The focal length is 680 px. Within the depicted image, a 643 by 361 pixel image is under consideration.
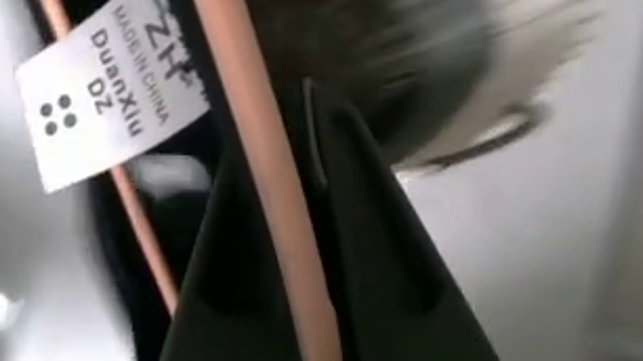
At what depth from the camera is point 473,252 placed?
1.314 metres

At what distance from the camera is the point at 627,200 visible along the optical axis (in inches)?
55.83

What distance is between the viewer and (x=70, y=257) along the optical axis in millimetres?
1036

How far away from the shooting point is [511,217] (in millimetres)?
1341

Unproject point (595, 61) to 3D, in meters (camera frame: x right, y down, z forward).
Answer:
(0.537, -0.238, 1.400)

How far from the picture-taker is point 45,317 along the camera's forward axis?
1024 mm

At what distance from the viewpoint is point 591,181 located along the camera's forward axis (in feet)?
4.620

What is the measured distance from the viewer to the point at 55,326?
1.030m

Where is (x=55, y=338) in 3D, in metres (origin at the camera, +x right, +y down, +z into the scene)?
(-0.414, 0.247, 1.032)

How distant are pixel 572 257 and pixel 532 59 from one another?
62.6cm

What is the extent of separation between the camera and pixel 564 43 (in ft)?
2.827

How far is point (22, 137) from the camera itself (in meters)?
0.996

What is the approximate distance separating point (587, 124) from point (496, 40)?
0.510 metres

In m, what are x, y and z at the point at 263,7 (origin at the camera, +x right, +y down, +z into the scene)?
(-0.095, -0.283, 1.084)
